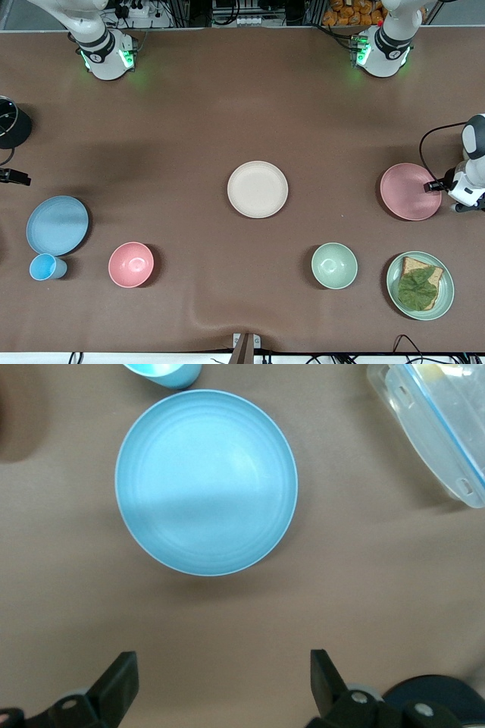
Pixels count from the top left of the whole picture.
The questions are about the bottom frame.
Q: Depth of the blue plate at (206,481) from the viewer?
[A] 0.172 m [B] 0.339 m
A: B
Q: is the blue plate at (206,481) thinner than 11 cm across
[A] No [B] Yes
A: A
